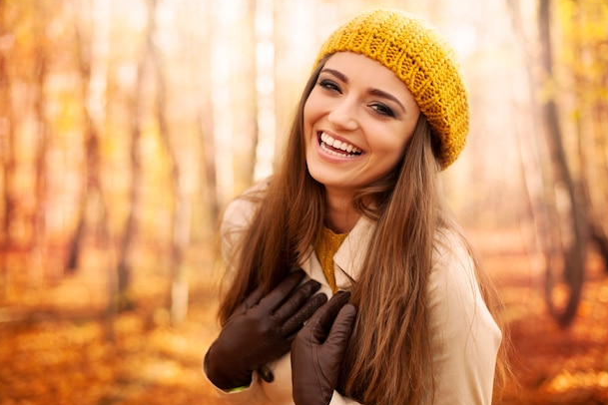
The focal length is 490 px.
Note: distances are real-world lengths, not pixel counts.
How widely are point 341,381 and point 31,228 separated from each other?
3662 mm

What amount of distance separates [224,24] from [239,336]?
3.61 m

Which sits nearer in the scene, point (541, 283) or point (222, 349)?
point (222, 349)

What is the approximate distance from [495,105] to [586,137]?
1109 millimetres

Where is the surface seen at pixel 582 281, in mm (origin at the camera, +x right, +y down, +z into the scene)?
(1969, 561, 3490)

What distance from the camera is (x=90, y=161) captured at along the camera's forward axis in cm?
419

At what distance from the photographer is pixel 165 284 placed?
4.43 meters

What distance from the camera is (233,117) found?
5263 millimetres

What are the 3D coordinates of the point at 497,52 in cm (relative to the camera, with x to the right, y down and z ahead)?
(163, -127, 417)

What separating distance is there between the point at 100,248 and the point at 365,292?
3561mm

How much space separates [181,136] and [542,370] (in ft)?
11.5

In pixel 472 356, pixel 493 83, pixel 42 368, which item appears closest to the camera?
pixel 472 356

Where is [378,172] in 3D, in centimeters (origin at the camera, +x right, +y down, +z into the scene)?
(23, -9, 154)

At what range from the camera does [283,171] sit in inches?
69.8

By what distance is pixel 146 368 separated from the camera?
396cm

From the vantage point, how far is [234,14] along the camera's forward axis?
14.5 ft

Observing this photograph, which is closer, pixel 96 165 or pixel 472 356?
pixel 472 356

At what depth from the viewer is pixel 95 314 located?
4.13 metres

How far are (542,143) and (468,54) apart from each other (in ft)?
3.90

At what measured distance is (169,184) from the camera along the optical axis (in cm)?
460

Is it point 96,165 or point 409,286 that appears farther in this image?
point 96,165

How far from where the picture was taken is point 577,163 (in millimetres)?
3662

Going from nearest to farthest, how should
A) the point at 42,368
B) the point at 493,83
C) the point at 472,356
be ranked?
the point at 472,356 → the point at 42,368 → the point at 493,83
